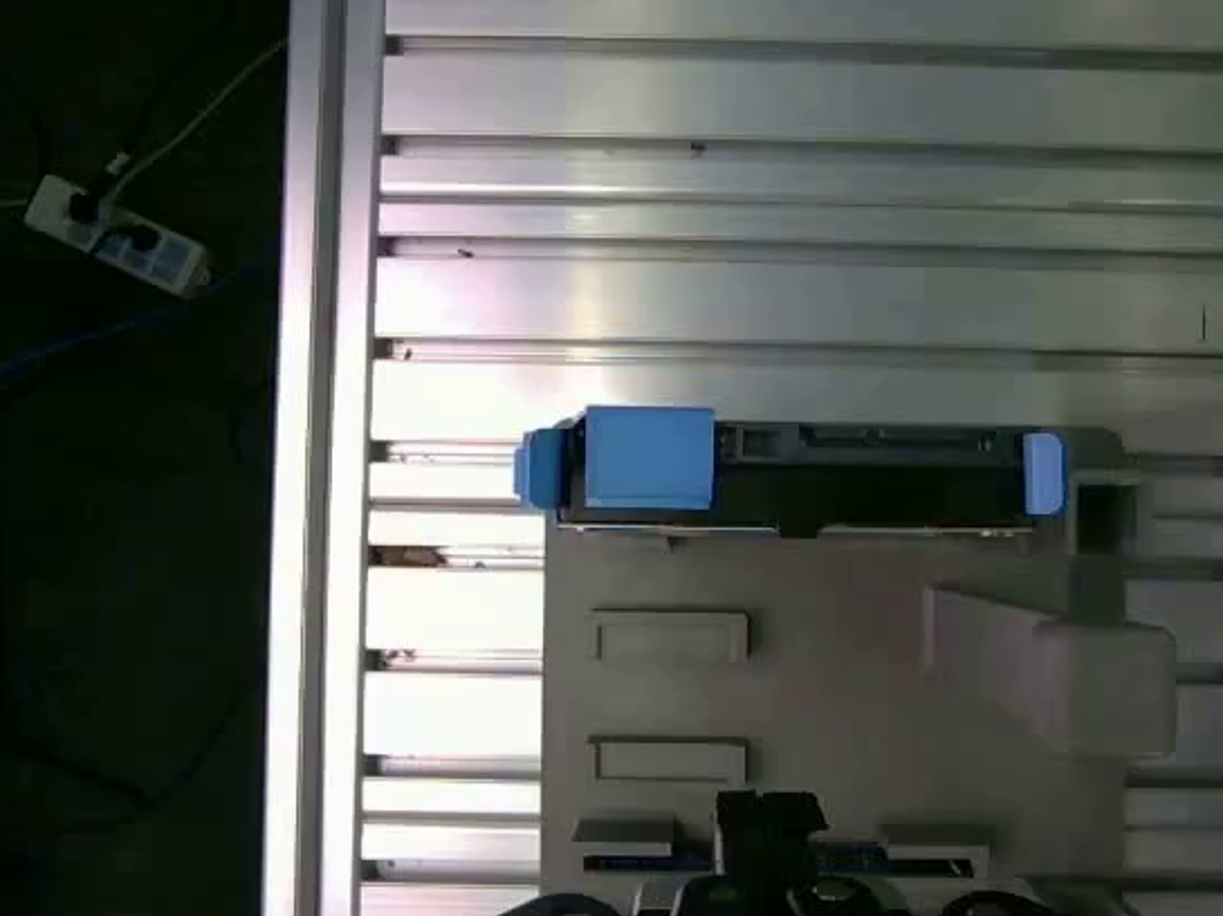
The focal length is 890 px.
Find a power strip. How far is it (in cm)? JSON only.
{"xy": [173, 263], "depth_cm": 113.0}
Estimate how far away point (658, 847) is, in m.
0.303
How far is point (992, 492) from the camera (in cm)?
18.3
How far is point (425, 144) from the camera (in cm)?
34.4
